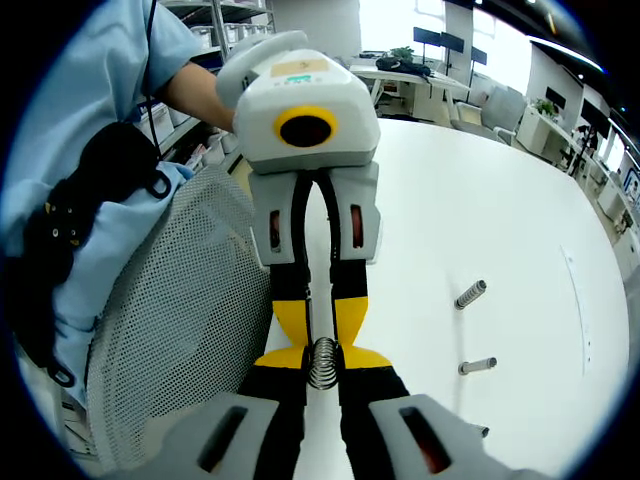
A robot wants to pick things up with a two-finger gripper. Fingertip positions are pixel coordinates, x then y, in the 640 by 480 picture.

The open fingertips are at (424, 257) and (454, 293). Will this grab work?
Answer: No

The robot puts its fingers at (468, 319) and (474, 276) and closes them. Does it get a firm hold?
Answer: Yes

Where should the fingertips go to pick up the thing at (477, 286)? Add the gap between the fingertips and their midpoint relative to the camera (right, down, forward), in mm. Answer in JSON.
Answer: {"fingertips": [[467, 313], [471, 279]], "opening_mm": 47, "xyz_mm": [173, 60, 201]}

